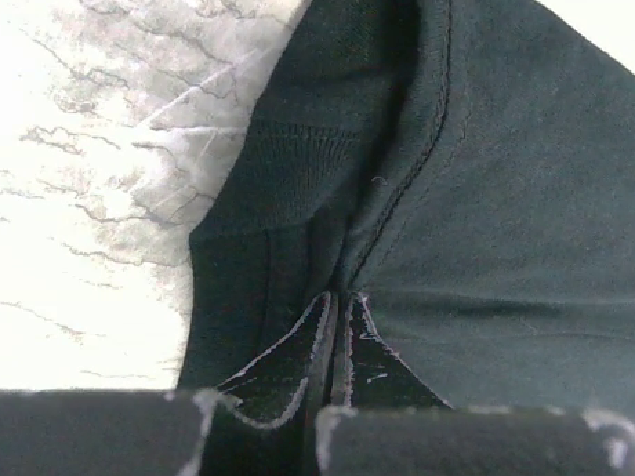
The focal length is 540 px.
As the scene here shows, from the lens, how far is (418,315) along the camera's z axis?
0.162 m

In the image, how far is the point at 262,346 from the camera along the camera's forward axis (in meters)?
0.150

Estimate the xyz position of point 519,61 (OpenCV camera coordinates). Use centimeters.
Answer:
(4.8, -4.2, 12.3)

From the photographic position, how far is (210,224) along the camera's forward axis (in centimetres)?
12.9

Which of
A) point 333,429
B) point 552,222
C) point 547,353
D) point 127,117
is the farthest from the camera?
point 547,353

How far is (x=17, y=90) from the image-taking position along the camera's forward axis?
0.333 ft

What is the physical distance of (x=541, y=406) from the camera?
0.222m

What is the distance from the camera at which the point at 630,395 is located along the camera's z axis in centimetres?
24.2

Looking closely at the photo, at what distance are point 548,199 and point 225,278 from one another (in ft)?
0.304

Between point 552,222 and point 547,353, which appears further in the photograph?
point 547,353

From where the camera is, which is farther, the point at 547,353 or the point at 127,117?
the point at 547,353

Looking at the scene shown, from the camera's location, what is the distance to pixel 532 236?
156 millimetres

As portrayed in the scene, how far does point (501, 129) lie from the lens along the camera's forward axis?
0.432ft

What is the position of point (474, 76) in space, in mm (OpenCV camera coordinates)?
(36, -37, 121)

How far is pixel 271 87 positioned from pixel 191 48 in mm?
18

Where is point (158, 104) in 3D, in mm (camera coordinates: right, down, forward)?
(-31, -27, 110)

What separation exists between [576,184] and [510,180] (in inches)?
0.99

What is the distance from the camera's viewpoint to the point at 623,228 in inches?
6.62

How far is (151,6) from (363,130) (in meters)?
0.050

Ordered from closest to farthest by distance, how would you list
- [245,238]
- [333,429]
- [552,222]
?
[333,429] → [245,238] → [552,222]

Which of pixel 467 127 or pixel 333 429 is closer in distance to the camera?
pixel 333 429

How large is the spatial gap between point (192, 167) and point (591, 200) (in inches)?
4.56
